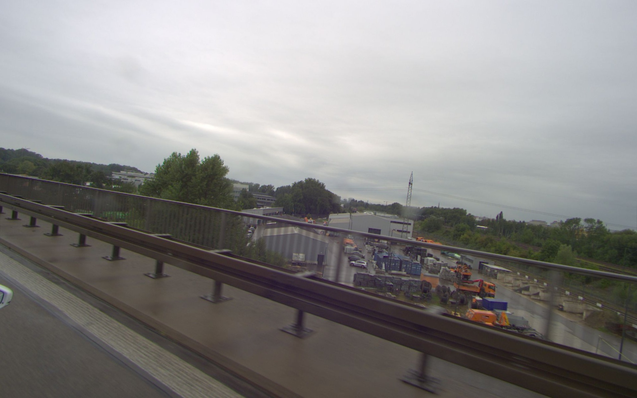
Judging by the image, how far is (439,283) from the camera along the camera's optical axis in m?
66.0

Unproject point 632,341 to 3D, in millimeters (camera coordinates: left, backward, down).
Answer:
(-47008, -49256, 19381)

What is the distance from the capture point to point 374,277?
6162 cm

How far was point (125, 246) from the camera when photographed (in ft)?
15.5

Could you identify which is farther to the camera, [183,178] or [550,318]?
[550,318]

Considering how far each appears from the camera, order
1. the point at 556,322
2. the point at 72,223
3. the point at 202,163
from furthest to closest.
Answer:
the point at 556,322, the point at 202,163, the point at 72,223

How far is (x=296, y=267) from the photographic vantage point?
66.6 meters

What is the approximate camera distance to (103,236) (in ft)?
16.9

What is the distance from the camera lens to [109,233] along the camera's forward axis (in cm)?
520

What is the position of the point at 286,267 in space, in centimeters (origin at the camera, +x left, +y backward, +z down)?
(635, -6147, 1069)

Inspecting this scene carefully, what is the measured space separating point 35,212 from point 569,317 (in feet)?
243

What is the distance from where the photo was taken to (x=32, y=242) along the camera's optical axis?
636 cm

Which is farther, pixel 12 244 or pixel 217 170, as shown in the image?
pixel 217 170

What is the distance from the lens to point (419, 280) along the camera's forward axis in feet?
211

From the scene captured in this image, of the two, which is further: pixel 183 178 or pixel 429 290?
pixel 429 290

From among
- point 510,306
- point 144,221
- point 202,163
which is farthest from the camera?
point 510,306

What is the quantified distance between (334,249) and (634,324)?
7198 cm

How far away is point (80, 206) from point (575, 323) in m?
71.0

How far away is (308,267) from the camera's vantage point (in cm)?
6775

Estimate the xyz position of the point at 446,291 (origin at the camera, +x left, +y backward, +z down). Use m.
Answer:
(-23.58, -61.19, 15.04)

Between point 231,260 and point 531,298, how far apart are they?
6684 cm

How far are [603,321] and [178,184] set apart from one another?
69.5 m

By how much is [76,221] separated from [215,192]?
30623mm
